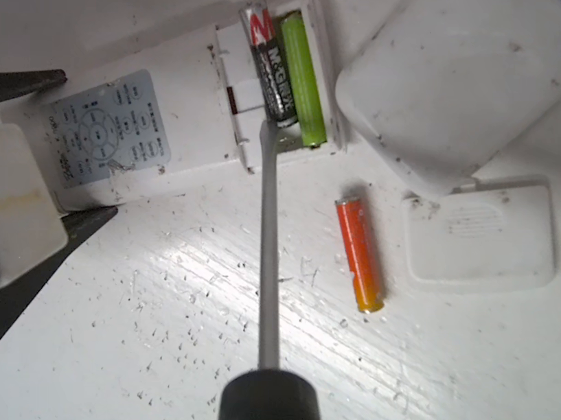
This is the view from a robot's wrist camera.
the on-screen vertical direction for getting the white cover at pixel column 480, row 236 to the larger white remote is up
direction to move the orange-red battery to reach the white cover at pixel column 480, row 236, left or right: right
To reach the orange-red battery, the larger white remote would have to move horizontally in the image, toward the left.
